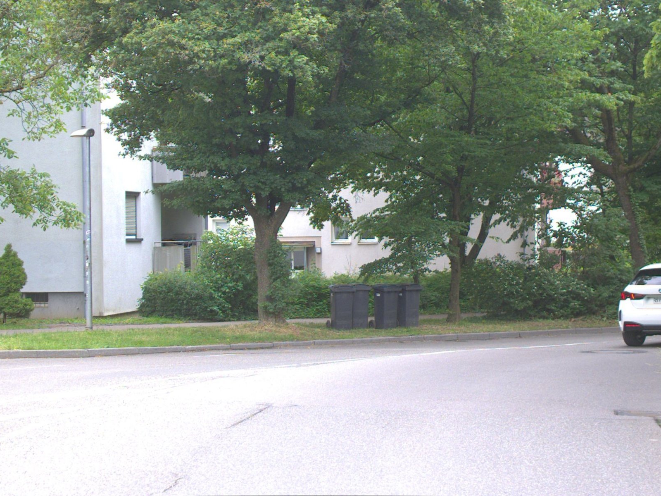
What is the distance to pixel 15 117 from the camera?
38.1 meters

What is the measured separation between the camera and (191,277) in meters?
37.0

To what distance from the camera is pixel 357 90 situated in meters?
27.6

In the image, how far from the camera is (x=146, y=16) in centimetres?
2335

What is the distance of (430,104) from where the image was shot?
96.6ft

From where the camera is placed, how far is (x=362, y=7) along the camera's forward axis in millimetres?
23920

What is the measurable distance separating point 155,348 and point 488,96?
10.9 metres

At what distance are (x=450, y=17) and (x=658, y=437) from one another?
18454mm

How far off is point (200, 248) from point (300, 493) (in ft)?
113

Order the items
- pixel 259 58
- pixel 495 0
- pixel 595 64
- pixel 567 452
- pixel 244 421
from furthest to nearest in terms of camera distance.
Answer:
1. pixel 595 64
2. pixel 495 0
3. pixel 259 58
4. pixel 244 421
5. pixel 567 452

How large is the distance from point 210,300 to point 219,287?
1.45ft

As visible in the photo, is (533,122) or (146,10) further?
(533,122)

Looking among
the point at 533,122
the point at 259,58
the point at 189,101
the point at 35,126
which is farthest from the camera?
the point at 35,126

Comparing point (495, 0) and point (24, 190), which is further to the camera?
point (24, 190)

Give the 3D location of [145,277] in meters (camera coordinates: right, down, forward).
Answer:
(-5.21, 0.84, 39.76)

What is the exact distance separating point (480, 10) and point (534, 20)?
9.76 feet

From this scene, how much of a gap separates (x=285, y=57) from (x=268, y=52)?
0.29 m

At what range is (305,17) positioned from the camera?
22.8m

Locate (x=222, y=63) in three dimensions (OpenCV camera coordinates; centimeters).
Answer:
(-171, -293, 2250)

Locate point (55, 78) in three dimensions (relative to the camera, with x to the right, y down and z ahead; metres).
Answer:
(-6.07, -3.72, 31.14)

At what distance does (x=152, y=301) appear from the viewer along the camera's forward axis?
37960 millimetres

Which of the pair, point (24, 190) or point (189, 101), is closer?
point (189, 101)

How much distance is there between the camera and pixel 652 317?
76.2 feet
